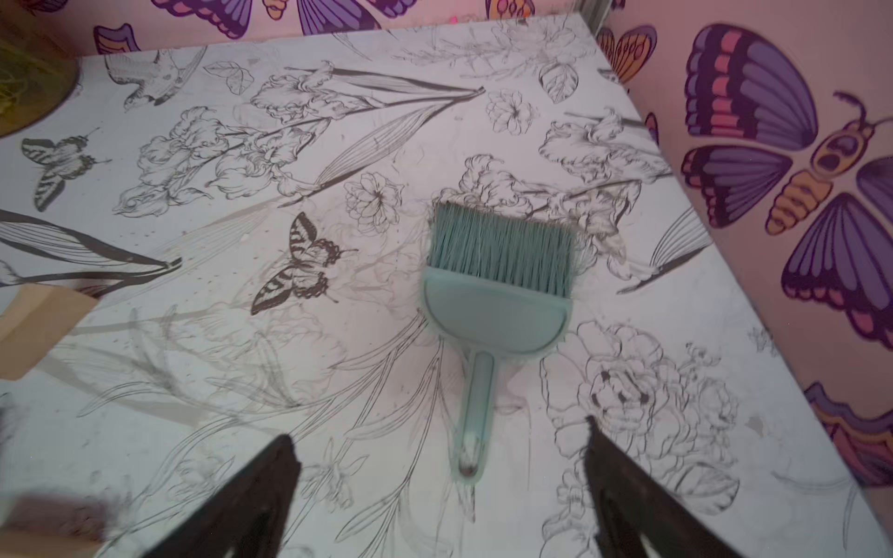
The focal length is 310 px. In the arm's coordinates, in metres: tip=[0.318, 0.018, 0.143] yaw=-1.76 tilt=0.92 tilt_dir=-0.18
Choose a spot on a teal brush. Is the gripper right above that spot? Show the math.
Teal brush: pixel (497, 290)
Spot straight below the gripper: (444, 444)
Error right in the image ≈ 0.042 m
Error up in the image ≈ 0.103 m
Image right, in the arm's axes = (cos(yaw), sin(yaw)) = (cos(-1.76), sin(-1.76)) = (-0.188, -0.982)
Image up, in the arm's axes = (-sin(yaw), cos(yaw)) = (0.982, -0.188)
Move = error right × image right + error up × image up = 0.042 × (-0.188, -0.982) + 0.103 × (0.982, -0.188) = (0.093, -0.061) m
New position = tip + move = (0.318, 0.018) + (0.093, -0.061) = (0.411, -0.043) m
Distance to move = √(0.093² + (-0.061)²) = 0.111 m
Lined up (within 0.02 m)? 0.111 ≥ 0.02, so no
